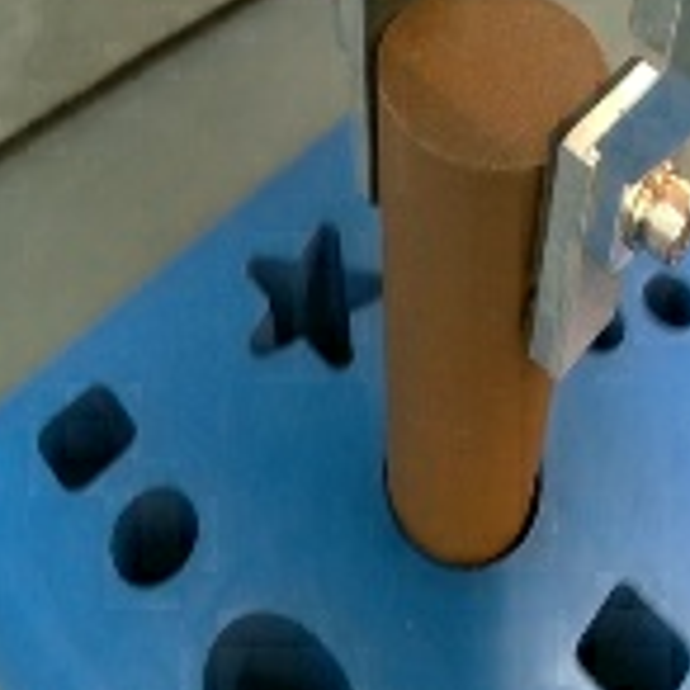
### What is the true 3D distance from the surface at (x=186, y=541) to the surface at (x=200, y=35)? In centimeters, please.
That's roughly 23.6 centimeters.

### What is the true 3D distance from the surface at (x=422, y=432) to the surface at (x=645, y=337)? In centimeters, please.
That's roughly 9.3 centimeters.

### What is the true 3D distance from the surface at (x=40, y=451) to the surface at (x=300, y=508)? In centimeters, please.
That's roughly 7.5 centimeters.

### Depth order question: does the surface at (x=186, y=541) come after the surface at (x=422, y=432) going away from the camera?
Yes

### What's the distance to the surface at (x=40, y=451) from the camera position? In centimeters, please.
Somewhere near 21.5 centimeters.

### Is the surface at (x=645, y=337) more than 30 centimeters from where the picture was taken?
No

### Depth check: which is nearer the camera, the surface at (x=300, y=508) or the surface at (x=200, y=35)?
It's the surface at (x=300, y=508).

### So how far away from us is the surface at (x=347, y=541) in this picture? In centimeters, please.
Its depth is about 19.4 centimeters.

